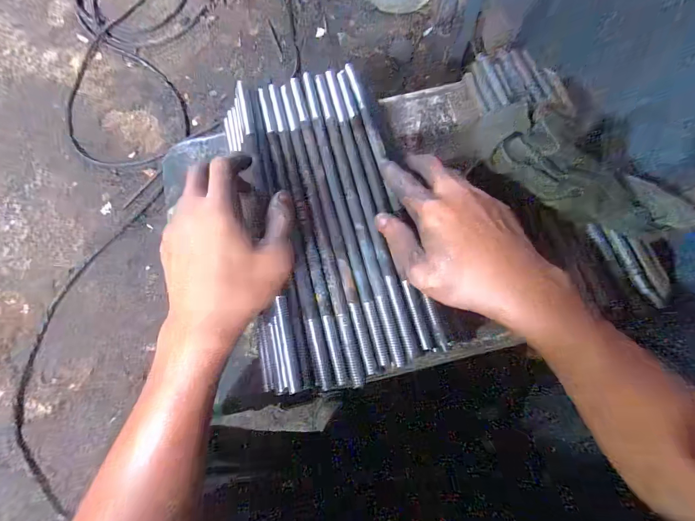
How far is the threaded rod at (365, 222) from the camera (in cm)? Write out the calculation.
Edges: (329, 70), (407, 357)
Actual size ≈ 28.4 cm
Apparent size = sqrt((407 - 329)^2 + (357 - 70)^2) = 297 px
Focal length ≈ 330 px
Depth = focal length * actual size / apparent size = 330 * 28.4 / 297 = 31.6 cm
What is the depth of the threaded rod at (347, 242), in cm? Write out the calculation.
Edges: (308, 97), (386, 368)
Actual size ≈ 26.5 cm
Apparent size = sqrt((386 - 308)^2 + (368 - 97)^2) = 282 px
Depth = focal length * actual size / apparent size = 330 * 26.5 / 282 = 31.0 cm
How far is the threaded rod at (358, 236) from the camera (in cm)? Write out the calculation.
Edges: (316, 76), (396, 365)
Actual size ≈ 28.0 cm
Apparent size = sqrt((396 - 316)^2 + (365 - 76)^2) = 300 px
Depth = focal length * actual size / apparent size = 330 * 28.0 / 300 = 30.8 cm
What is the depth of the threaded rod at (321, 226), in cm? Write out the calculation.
Edges: (280, 89), (363, 385)
Actual size ≈ 28.6 cm
Apparent size = sqrt((363 - 280)^2 + (385 - 89)^2) = 307 px
Depth = focal length * actual size / apparent size = 330 * 28.6 / 307 = 30.7 cm
